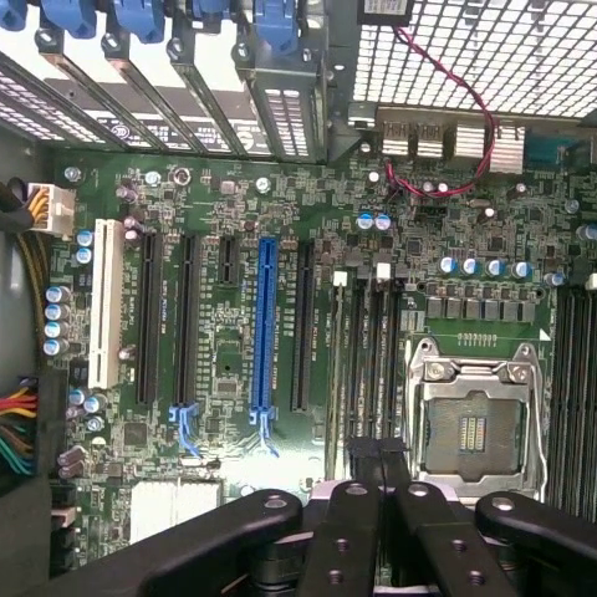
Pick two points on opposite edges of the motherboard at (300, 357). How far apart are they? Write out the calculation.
True size ≈ 27.2 cm
Edge pixels: (51, 358), (552, 357)
Size in the image = √((552 − 51)² + (358 − 357)²) = 501 px
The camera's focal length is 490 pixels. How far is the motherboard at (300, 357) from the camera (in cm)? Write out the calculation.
Distance = focal length × true size ÷ size in the image = 490 × 27.2 ÷ 501 = 26.6 cm
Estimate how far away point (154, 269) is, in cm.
25.8
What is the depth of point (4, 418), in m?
0.220
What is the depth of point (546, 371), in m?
0.274
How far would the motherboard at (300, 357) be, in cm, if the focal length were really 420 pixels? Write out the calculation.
Distance = focal length × true size ÷ size in the image = 420 × 27.2 ÷ 501 = 22.8 cm
